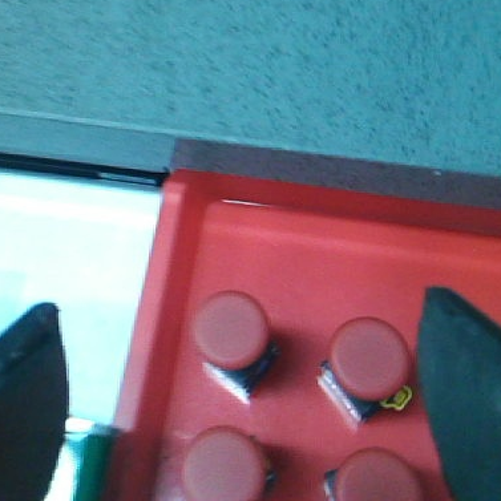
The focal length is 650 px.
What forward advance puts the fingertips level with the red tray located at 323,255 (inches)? 10.6 inches.
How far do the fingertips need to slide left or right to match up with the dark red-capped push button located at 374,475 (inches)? Right 2.2 inches.
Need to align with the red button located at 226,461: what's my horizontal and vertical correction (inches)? Left 0.3 inches and down 6.0 inches.
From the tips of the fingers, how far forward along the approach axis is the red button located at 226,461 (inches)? 5.0 inches.
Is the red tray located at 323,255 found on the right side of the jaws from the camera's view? Yep.
